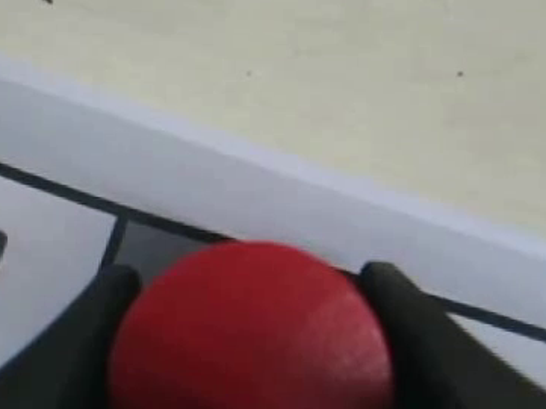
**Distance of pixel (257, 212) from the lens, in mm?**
143 mm

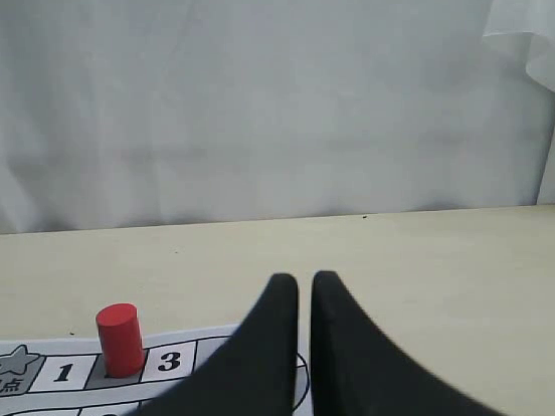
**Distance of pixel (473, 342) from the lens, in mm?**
466 mm

